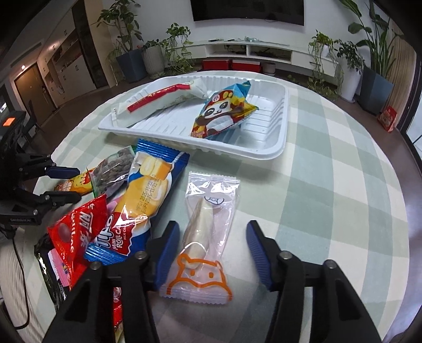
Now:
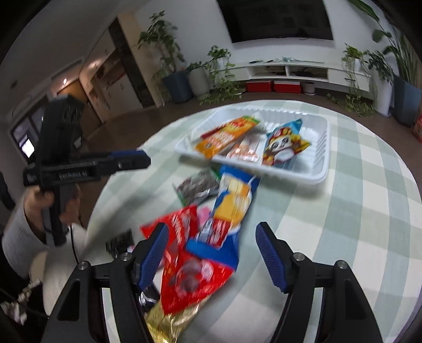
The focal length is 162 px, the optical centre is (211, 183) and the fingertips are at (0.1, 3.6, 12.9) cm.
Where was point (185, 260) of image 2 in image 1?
[80, 273]
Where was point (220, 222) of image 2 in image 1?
[121, 219]
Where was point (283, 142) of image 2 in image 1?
[221, 107]
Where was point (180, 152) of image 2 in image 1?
[105, 129]
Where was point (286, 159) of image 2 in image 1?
[224, 128]
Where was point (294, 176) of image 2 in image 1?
[235, 150]
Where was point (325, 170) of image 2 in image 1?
[280, 144]
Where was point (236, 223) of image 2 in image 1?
[143, 219]
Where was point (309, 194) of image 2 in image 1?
[259, 175]
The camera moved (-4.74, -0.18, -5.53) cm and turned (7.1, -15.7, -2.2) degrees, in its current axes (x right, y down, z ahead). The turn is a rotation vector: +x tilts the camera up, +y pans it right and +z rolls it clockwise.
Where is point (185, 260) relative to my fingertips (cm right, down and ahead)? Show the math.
In image 1: (80, 273)
Lens distortion: too large to triangulate
Depth by eye ~ 14.3 cm
Right of the camera ~ -2.6 cm
Down from the camera ~ 7.4 cm
From the fingertips = (right, down, depth) - fingertips = (-2.6, 7.4, 14.3) - (0.1, 3.6, 12.9) = (-2.7, 3.8, 1.4) cm
Is that point where the fingertips would close? no
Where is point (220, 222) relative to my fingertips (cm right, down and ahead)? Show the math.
In image 1: (121, 219)
Lens distortion: too large to triangulate
Depth by eye ~ 17.3 cm
Right of the camera = (x - centre x) * depth / focal length = (220 - 211) * 17.3 / 162 = 1.0 cm
Down from the camera = (y - centre y) * depth / focal length = (222 - 183) * 17.3 / 162 = 4.2 cm
From the fingertips = (right, down, depth) - fingertips = (1.0, 4.2, 17.3) - (0.1, 3.6, 12.9) = (0.9, 0.6, 4.4) cm
Is that point where the fingertips would close? no
